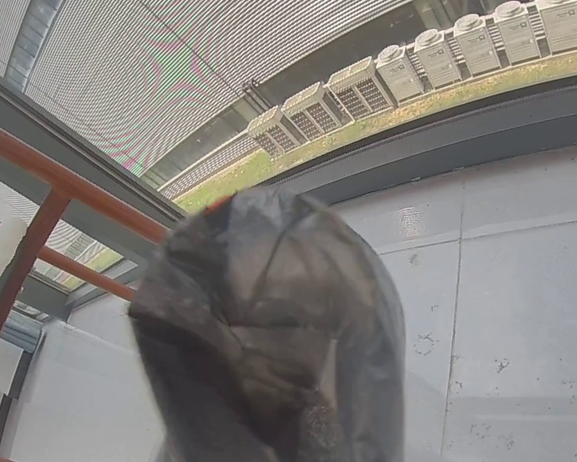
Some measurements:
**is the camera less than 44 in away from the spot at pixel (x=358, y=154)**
yes

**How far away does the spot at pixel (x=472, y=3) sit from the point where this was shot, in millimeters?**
I'd say 421 mm.

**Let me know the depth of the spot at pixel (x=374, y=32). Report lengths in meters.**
Close to 0.504 m.

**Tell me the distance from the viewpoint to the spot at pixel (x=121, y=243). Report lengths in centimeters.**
I'd estimate 91.6 cm.

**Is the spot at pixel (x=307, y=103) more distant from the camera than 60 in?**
no

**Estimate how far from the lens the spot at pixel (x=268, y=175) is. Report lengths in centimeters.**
It's 81.1 cm away.

